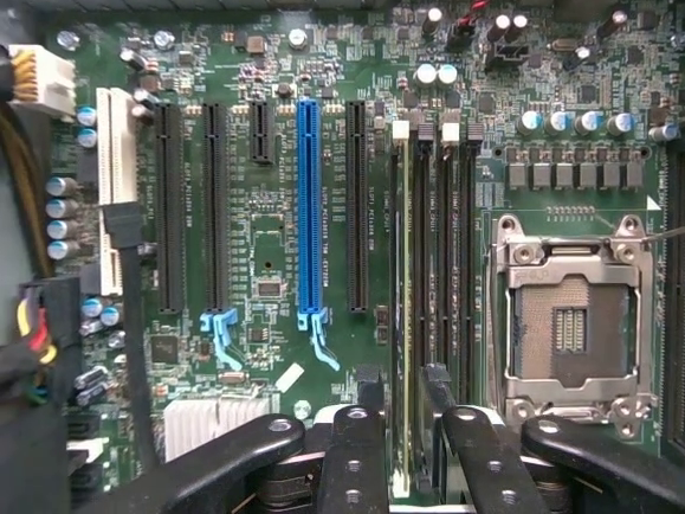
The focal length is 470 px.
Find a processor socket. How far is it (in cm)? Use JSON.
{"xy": [572, 323], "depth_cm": 21.2}
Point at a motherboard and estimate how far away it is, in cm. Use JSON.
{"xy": [367, 197], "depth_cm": 20.8}
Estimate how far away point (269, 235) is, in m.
0.210
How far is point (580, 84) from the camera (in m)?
0.210
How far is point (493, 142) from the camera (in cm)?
21.0
